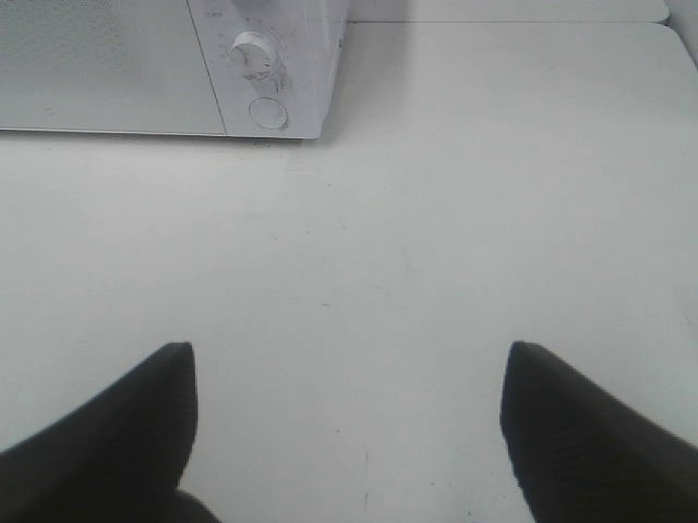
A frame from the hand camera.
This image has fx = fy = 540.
quick check: the spot at pixel (3, 151) or the spot at pixel (605, 219) closer to cam? the spot at pixel (605, 219)
I'd like the distance from the camera to the spot at pixel (436, 215). [cm] 47.7 centimetres
i need the depth for the spot at pixel (277, 417)
[cm] 36.8 centimetres
depth of the spot at pixel (58, 61)
[cm] 48.6 centimetres
What's the length of the vector from the spot at pixel (406, 175) to the spot at pixel (385, 114) (cm)? 9.4 centimetres
What distance is the spot at pixel (406, 175) from the camera at (cm)? 51.0 centimetres
